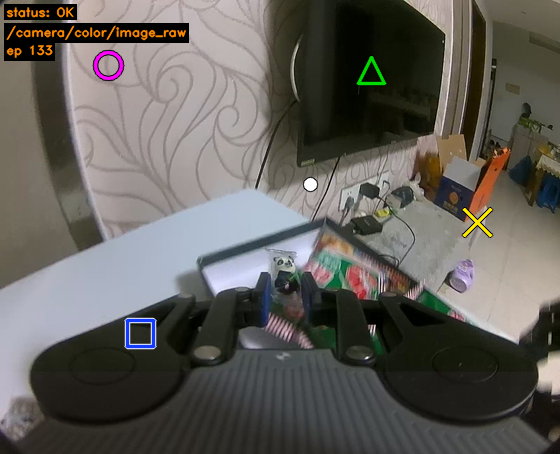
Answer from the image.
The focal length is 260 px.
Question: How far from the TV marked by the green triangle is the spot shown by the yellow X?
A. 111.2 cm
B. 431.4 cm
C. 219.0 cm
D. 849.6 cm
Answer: A

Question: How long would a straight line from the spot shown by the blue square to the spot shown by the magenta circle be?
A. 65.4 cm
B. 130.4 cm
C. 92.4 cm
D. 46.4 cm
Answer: D

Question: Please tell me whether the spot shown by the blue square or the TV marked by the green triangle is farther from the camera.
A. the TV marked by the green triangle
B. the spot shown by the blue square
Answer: A

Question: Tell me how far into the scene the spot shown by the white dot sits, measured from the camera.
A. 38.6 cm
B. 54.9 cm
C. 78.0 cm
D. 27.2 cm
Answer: C

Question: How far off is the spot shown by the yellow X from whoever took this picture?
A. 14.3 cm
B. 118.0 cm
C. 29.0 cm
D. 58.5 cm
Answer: B

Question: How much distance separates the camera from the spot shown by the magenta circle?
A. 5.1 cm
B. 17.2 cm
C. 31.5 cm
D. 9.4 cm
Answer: C

